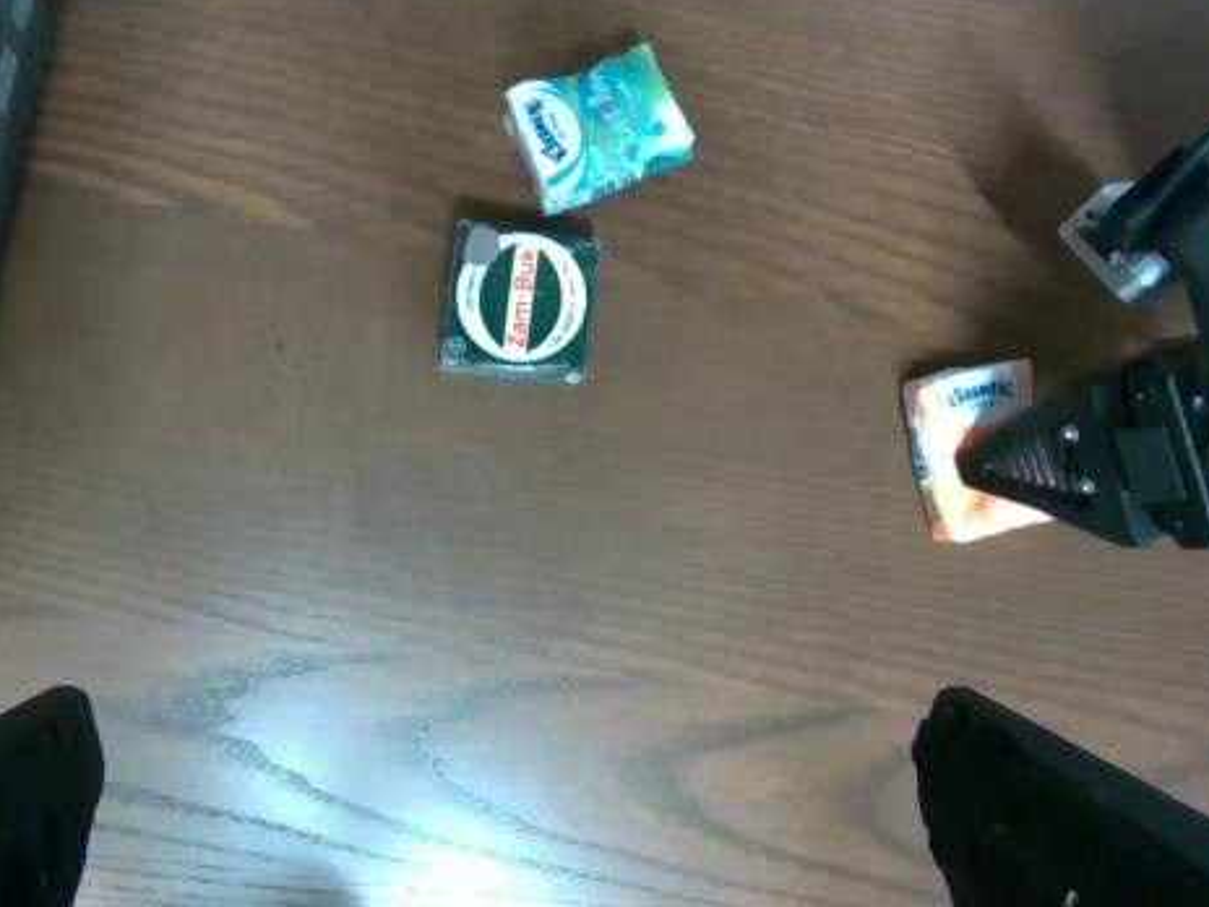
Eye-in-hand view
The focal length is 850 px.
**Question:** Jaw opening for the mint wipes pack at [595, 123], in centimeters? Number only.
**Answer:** 7.0

